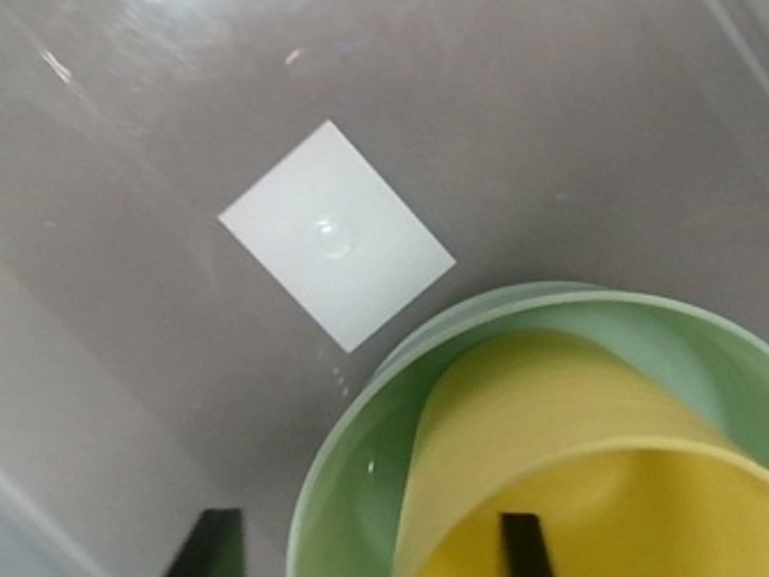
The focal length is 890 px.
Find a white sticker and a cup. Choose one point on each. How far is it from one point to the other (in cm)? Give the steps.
White sticker: pixel (337, 232), depth: about 20.9 cm
Cup: pixel (648, 548), depth: about 19.9 cm
Offset across the image: about 10.1 cm
Depth offset = 20.9 - 19.9 = 1.0 cm
Straight-line distance = sqrt(offset across the image^2 + depth offset^2) = sqrt(10.1^2 + 1.0^2) = 10.1 cm
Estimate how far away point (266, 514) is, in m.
0.22
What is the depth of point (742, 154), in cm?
21.2
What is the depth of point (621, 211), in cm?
21.3
